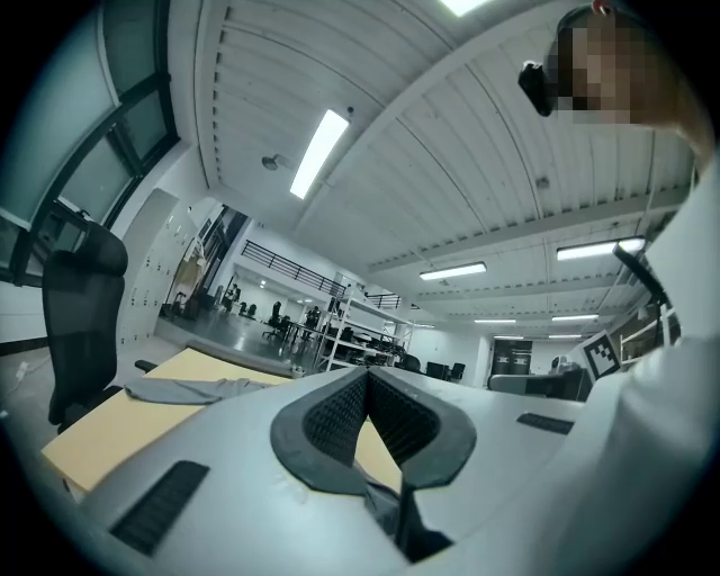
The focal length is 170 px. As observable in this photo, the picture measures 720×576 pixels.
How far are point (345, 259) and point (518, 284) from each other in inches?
146.20

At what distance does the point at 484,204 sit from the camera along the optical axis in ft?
5.21

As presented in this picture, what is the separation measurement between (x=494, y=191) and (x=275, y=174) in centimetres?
277.4

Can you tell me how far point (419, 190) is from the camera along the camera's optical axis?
176.0 cm

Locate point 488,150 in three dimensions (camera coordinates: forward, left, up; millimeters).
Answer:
(1045, -1100, 1191)

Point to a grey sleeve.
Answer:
(185, 390)

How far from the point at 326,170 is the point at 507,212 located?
221.2cm

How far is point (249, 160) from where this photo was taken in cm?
179.3

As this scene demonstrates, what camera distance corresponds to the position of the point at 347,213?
250.4 cm

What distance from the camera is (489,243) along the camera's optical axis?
1.91 metres

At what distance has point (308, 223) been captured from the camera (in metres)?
3.04

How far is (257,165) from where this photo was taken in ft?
6.17

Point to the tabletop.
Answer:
[101, 426]

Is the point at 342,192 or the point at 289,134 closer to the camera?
the point at 289,134

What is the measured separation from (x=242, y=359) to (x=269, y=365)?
18.55 inches

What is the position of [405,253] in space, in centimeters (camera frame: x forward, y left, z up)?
(310.9, -79.5, 60.3)

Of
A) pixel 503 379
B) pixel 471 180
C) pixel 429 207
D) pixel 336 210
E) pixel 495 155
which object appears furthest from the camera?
pixel 336 210

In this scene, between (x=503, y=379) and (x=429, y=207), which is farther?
(x=429, y=207)

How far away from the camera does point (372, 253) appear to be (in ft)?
11.45
